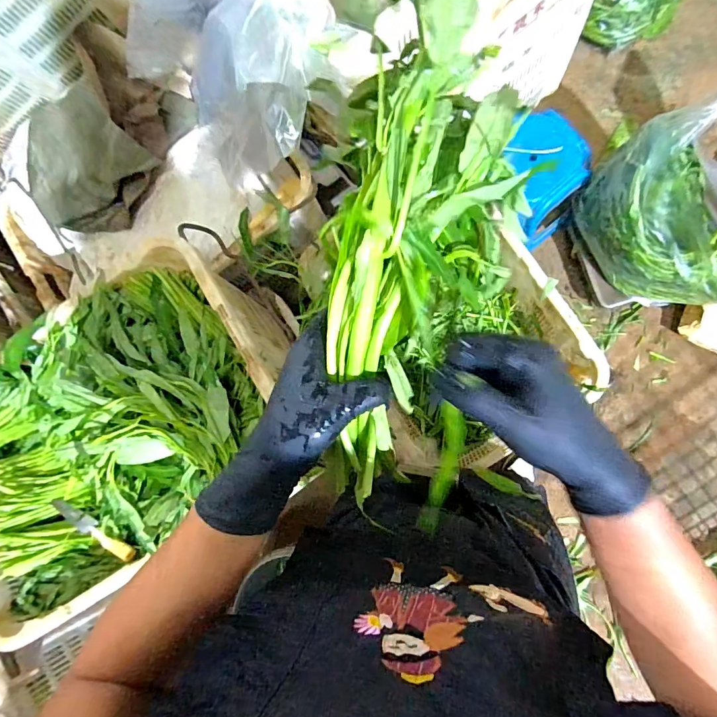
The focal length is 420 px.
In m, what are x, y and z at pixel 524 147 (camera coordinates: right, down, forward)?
(0.437, -0.536, 1.105)

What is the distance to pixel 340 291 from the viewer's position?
0.887 ft

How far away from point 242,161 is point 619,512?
3.242ft

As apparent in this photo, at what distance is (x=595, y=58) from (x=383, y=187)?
155.4cm

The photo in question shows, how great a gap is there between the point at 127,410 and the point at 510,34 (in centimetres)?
97.9

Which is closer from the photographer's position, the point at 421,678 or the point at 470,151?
the point at 421,678

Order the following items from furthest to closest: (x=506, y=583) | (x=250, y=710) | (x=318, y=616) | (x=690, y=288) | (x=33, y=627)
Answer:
(x=690, y=288) → (x=33, y=627) → (x=506, y=583) → (x=318, y=616) → (x=250, y=710)

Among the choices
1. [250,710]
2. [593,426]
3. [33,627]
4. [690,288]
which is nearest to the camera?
[250,710]

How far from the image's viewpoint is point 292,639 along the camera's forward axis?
234 mm

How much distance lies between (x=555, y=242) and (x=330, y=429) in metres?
1.212

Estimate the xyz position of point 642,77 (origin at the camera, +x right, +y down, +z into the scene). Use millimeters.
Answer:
(862, -833, 1271)

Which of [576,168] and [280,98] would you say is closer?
[280,98]

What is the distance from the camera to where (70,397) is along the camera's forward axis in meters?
0.714

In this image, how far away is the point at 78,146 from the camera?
946 mm

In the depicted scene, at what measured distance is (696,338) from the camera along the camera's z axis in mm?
1130

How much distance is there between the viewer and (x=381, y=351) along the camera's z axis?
0.904 feet

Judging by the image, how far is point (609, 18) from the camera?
125.3cm

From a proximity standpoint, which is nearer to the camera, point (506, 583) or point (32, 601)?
point (506, 583)

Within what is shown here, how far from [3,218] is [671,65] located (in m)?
1.876

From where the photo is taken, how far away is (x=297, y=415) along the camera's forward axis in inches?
10.51

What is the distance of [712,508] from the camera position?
3.543ft

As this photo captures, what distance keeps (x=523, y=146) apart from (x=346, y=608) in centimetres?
118.8

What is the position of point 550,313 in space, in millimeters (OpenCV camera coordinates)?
(471, -101, 998)
